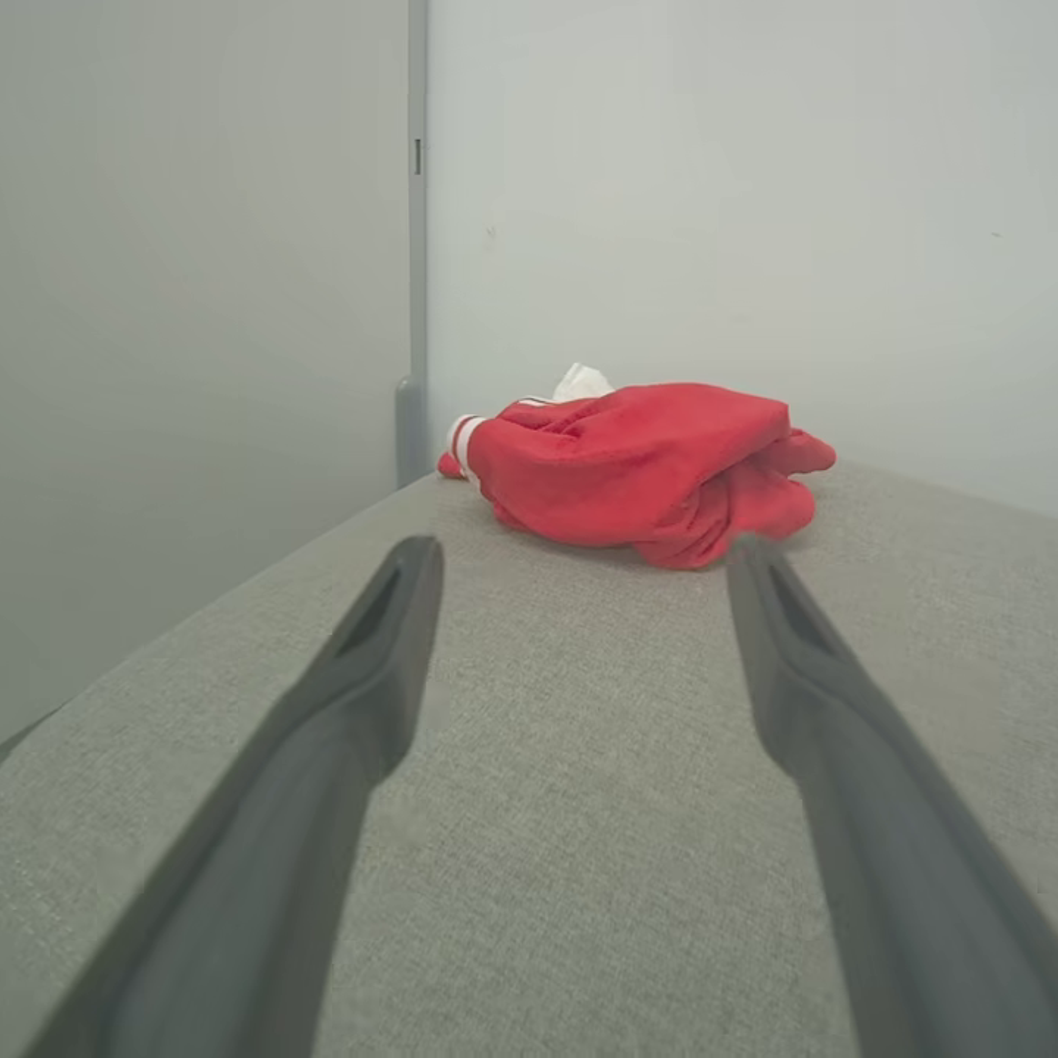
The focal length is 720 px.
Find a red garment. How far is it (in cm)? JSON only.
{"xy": [650, 468], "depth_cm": 35.2}
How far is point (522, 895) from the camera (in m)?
0.229
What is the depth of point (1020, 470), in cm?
65.1
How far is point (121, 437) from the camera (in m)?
0.605
